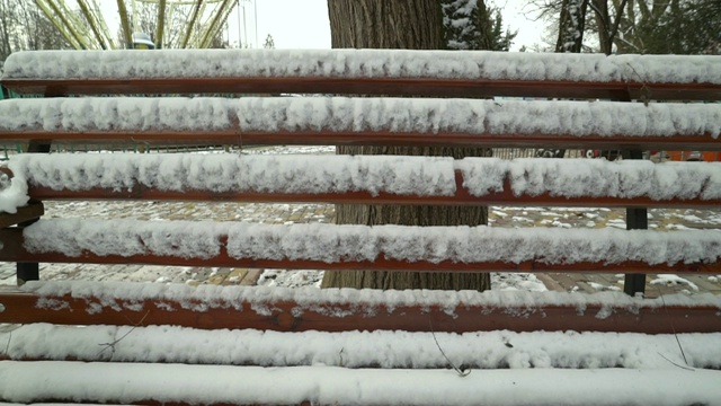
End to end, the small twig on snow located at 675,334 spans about 13.5 cm.
